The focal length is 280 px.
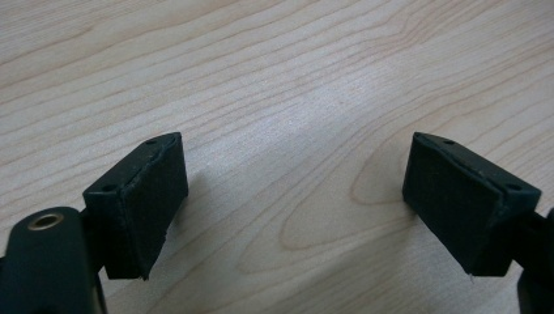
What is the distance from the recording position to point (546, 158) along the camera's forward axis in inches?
4.29

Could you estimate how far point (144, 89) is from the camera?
119 millimetres

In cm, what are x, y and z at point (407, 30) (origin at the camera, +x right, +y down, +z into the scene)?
(6.2, -6.1, 13.6)

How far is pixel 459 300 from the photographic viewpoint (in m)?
0.088

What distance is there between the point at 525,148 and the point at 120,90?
6.51 inches

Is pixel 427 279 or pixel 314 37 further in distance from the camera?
pixel 314 37

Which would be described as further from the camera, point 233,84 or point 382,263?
point 233,84

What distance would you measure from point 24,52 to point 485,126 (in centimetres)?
20.1

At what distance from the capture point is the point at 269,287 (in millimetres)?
89

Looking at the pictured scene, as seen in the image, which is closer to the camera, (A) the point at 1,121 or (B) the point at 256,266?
(B) the point at 256,266

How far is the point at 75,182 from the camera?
4.01 inches

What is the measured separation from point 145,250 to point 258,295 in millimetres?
39

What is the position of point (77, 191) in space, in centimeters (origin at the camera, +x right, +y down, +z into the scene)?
(-7.1, 1.2, 10.0)

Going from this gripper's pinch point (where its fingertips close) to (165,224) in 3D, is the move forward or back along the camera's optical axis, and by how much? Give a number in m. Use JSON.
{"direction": "back", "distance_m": 0.031}

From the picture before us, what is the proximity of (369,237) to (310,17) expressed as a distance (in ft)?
0.345

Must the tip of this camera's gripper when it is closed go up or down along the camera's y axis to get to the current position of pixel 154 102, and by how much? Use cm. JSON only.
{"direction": "up", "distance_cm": 1.8}

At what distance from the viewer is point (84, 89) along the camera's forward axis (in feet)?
0.388

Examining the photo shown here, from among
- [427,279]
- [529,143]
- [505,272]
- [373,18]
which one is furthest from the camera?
[373,18]

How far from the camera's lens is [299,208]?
0.099 metres

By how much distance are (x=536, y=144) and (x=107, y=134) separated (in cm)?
16.9

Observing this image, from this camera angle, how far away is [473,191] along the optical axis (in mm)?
66

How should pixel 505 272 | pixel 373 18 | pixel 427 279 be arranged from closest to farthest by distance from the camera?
pixel 505 272 < pixel 427 279 < pixel 373 18

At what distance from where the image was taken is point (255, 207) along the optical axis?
0.099m

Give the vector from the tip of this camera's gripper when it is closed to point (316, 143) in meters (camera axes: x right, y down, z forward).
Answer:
(0.011, -0.001, 0.002)

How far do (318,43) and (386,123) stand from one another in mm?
49

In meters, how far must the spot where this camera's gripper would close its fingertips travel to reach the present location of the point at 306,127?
0.011

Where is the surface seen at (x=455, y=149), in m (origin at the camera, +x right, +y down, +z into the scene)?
(0.049, -0.002, 0.077)
